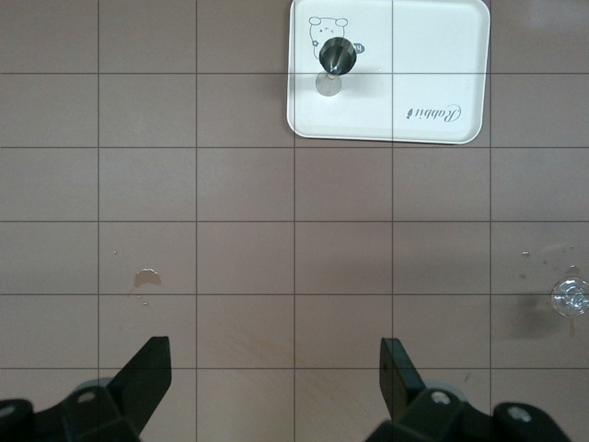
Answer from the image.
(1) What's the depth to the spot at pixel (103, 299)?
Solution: about 58.6 cm
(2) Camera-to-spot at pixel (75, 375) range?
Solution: about 59.8 cm
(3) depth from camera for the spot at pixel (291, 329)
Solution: about 59.8 cm
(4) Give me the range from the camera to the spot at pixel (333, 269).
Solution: about 58.9 cm
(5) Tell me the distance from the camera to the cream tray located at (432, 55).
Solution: about 55.4 cm
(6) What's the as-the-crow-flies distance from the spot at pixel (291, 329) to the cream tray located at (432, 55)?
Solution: about 49.4 cm
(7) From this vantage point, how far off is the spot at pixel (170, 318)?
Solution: about 59.2 cm
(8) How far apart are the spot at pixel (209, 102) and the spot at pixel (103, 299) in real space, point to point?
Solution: about 36.5 cm
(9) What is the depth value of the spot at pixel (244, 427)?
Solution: about 61.5 cm
